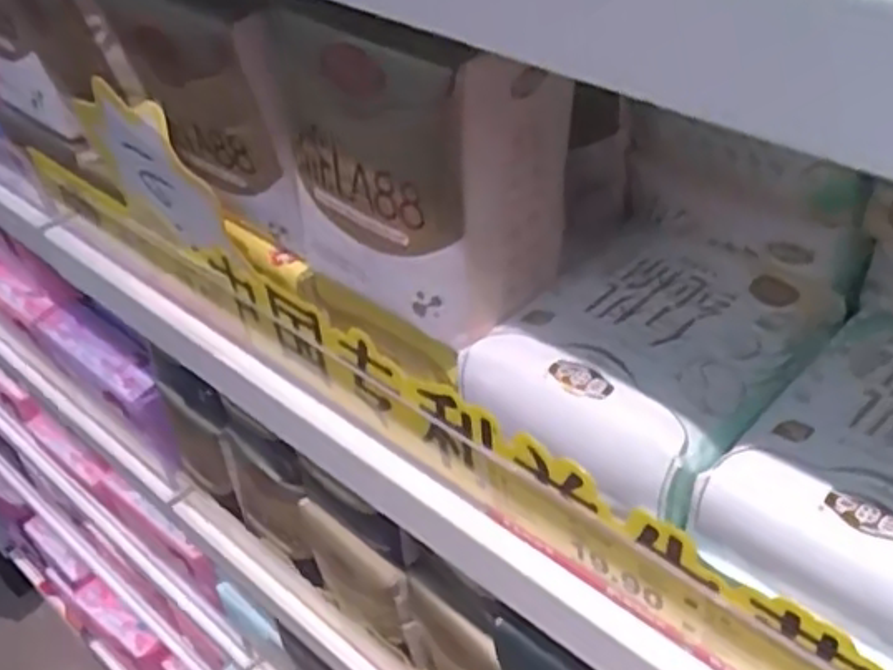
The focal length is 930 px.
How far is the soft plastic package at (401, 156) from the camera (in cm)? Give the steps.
Endpoints: (422, 35), (424, 334)
Real span ≈ 10.5 cm
Span in the image = √((424 − 422)² + (334 − 35)²) = 299 px
Depth = focal length × real span ÷ span in the image = 930 × 10.5 ÷ 299 = 32.7 cm
